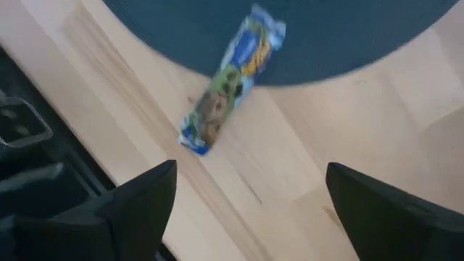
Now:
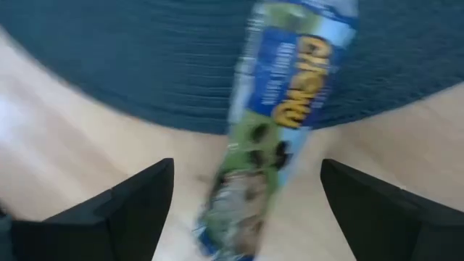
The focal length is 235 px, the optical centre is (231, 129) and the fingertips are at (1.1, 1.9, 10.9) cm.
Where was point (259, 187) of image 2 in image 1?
[224, 104]
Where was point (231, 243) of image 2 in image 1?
[200, 132]
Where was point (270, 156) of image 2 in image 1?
[233, 89]
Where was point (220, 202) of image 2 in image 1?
[202, 108]
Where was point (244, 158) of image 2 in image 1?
[221, 86]
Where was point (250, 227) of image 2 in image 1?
[214, 125]
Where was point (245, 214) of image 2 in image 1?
[213, 117]
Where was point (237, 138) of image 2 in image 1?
[219, 76]
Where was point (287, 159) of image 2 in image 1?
[240, 95]
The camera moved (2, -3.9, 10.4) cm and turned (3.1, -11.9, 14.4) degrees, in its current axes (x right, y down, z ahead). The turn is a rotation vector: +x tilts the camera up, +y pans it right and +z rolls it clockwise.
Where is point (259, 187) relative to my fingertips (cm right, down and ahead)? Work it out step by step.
In image 1: (224, 104)
Lens distortion: small
Corrected for the turn = (224, 104) rotated by (-3.1, 11.9, -14.4) degrees = (268, 113)
Parallax in y = 113 - 187 = -74 px
Pixels from centre = 113 - 129 = -16 px
Depth = (focal length × move down - pixels from centre × move ahead) / parallax = (235 × (-3.9) - (-16) × 10.4) / (-74) = (-916.5 - (-166.4)) / (-74) = -750.1 / (-74) = 10.1 cm
Right of the camera = (x - centre x) × depth / focal length = (259 - 231) × 10.1 / 235 = 1.2 cm
Down from the camera = (y - centre y) × depth / focal length = (187 - 129) × 10.1 / 235 = 2.5 cm
From the fingertips = (right, down, depth) - fingertips = (1.2, 2.5, 10.1) - (1.1, 1.9, 10.9) = (0.1, 0.6, -0.8) cm
Between the fingers? yes
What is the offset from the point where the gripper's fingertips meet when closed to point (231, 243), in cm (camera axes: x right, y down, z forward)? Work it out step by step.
In image 1: (200, 132)
Lens distortion: small
Corrected for the turn = (200, 132) rotated by (-3.1, 11.9, -14.4) degrees = (252, 146)
Parallax in y = 146 - 243 = -97 px
Pixels from centre = 146 - 129 = 17 px
Depth = (focal length × move down - pixels from centre × move ahead) / parallax = (235 × (-3.9) - 17 × 10.4) / (-97) = (-916.5 - 176.8) / (-97) = -1093.3 / (-97) = 11.3 cm
Right of the camera = (x - centre x) × depth / focal length = (231 - 231) × 11.3 / 235 = 0.0 cm
Down from the camera = (y - centre y) × depth / focal length = (243 - 129) × 11.3 / 235 = 5.5 cm
From the fingertips = (right, down, depth) - fingertips = (0.0, 5.5, 11.3) - (1.1, 1.9, 10.9) = (-1.1, 3.6, 0.4) cm
Between the fingers? no
